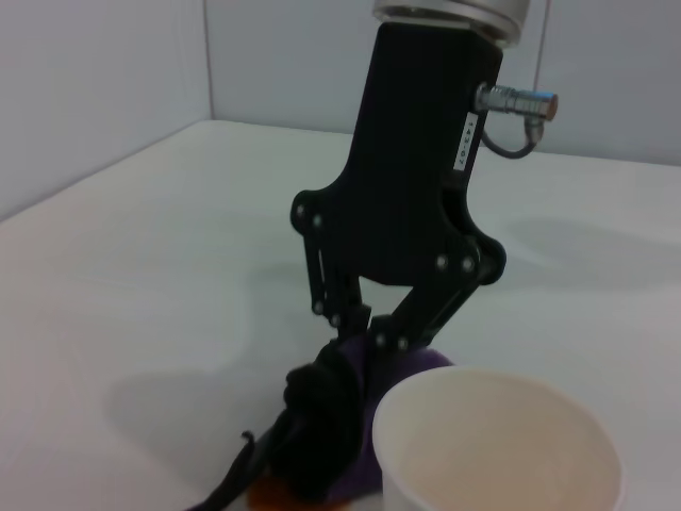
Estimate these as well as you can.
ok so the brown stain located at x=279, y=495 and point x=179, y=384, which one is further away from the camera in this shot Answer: Point x=179, y=384.
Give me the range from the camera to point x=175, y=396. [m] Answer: About 0.335 metres.
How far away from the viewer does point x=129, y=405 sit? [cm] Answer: About 32.9 centimetres.
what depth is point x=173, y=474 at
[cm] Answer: About 28.8 centimetres.
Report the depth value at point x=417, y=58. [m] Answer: About 0.242 metres.
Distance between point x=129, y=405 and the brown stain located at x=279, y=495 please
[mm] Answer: About 99 millimetres.
